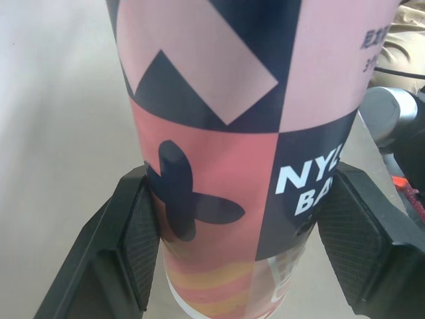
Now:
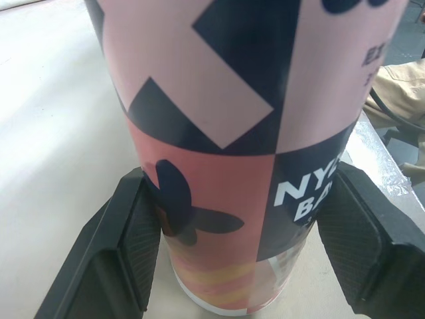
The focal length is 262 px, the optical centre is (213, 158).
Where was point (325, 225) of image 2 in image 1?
on the gripper
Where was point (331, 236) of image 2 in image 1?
on the gripper
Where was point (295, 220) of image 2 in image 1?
on the gripper
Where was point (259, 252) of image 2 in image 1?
on the gripper
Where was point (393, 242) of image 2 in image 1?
on the gripper
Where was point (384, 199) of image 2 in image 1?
on the gripper
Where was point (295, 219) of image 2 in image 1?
on the gripper
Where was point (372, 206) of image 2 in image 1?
on the gripper
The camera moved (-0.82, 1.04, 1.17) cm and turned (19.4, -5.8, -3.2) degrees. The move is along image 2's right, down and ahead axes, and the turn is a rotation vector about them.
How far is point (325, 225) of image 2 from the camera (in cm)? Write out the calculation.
Same point in image 1: it moves with the camera, so can't triangulate
Depth ~ 7.8 cm
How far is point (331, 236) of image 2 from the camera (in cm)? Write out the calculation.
Same point in image 1: it moves with the camera, so can't triangulate
Depth ~ 7.4 cm
